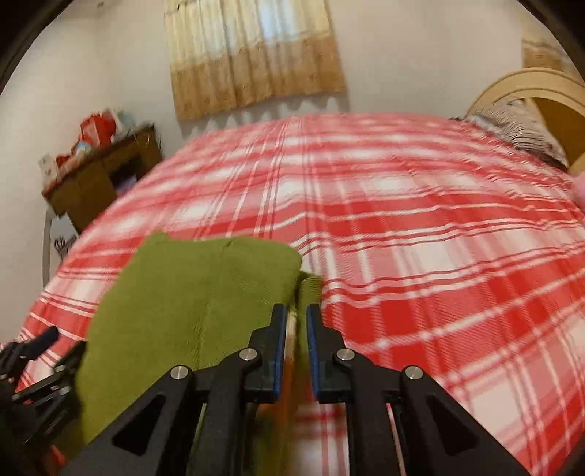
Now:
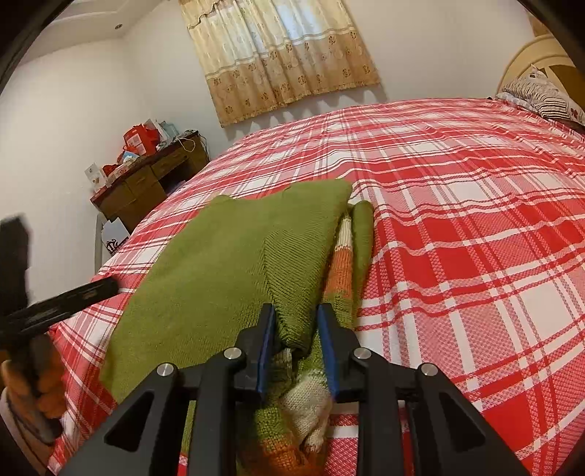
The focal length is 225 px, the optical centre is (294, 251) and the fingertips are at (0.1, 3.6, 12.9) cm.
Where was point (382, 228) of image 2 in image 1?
[330, 318]
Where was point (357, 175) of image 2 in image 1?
[307, 225]
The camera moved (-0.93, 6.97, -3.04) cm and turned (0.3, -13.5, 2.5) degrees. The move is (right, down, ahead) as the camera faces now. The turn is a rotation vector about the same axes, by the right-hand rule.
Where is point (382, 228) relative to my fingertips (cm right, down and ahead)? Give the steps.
Same point in image 1: (330, 318)
Lens distortion: small
Without the rotation = (330, 318) rotated by (-0.3, 13.5, -2.5) degrees = (391, 321)
Shift in y = 321 - 228 = 93 px
Pixels from centre = 321 - 251 = 70 px
Depth = (focal length × move down - pixels from centre × move ahead) / shift = (225 × 6.97 - 70 × (-3.04)) / 93 = (1568.25 - (-212.8)) / 93 = 1781.05 / 93 = 19.2 cm
Right of the camera ≈ 7.9 cm
Down from the camera ≈ -2.1 cm
From the fingertips = (right, down, depth) - fingertips = (7.9, -2.1, 19.2) - (0.1, 3.6, 12.9) = (7.8, -5.7, 6.3) cm
Would the fingertips close on that exact spot? no
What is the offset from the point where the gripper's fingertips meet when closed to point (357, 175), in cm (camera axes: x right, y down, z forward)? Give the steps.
Same point in image 1: (307, 225)
Lens distortion: too large to triangulate
Depth ≈ 28.5 cm
Right of the camera ≈ 8.5 cm
Down from the camera ≈ -10.3 cm
From the fingertips = (right, down, depth) - fingertips = (8.5, -10.3, 28.5) - (0.1, 3.6, 12.9) = (8.4, -13.9, 15.6) cm
Would the fingertips close on that exact spot? no
